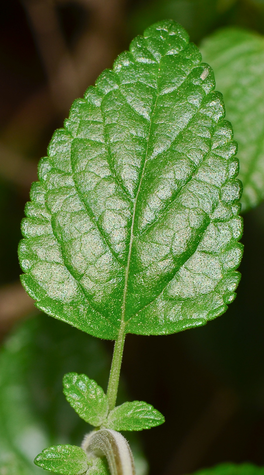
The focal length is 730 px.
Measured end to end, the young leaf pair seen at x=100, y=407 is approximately 0.5 inches.
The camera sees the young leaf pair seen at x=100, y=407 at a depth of 3.6 inches.
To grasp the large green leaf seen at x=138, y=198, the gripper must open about 1.0 inches.
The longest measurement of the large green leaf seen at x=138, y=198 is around 1.6 inches.
